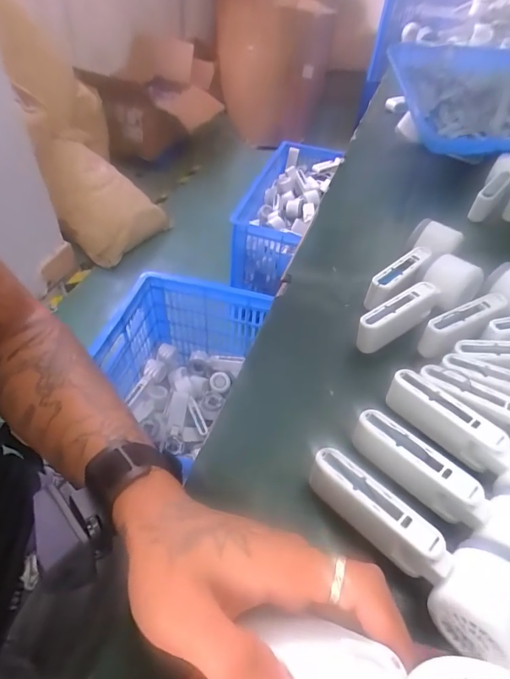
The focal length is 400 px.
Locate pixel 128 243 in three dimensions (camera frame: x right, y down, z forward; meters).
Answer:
(-0.490, -0.369, 1.556)

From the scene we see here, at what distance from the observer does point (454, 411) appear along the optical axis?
333 mm

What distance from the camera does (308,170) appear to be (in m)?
1.356

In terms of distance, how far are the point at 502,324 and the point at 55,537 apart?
0.427 meters

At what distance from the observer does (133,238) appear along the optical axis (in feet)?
5.198

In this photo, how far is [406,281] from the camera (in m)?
0.442

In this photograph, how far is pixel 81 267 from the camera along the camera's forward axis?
155.1 cm

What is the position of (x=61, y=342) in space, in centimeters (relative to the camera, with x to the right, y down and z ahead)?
(-16.3, 0.3, 33.4)

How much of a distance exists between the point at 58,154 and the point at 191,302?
898 mm

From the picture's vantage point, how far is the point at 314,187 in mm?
1300

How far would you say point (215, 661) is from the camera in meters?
0.156

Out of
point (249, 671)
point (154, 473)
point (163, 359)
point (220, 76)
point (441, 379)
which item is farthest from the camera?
point (220, 76)

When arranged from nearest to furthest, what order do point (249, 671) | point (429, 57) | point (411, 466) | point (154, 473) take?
point (249, 671), point (154, 473), point (411, 466), point (429, 57)

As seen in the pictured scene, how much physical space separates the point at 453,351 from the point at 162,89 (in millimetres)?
2172

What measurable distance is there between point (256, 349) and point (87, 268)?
1332mm

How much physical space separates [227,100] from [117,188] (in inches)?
38.80

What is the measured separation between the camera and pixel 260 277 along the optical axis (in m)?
1.298

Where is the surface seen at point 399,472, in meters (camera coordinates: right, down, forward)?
(0.116, 0.107, 0.317)

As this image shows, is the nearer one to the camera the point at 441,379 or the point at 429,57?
the point at 441,379

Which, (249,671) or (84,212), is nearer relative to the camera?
(249,671)

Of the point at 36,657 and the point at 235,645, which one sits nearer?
the point at 235,645

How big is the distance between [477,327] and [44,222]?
4.825 ft

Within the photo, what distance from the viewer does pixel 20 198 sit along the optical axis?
1382 millimetres
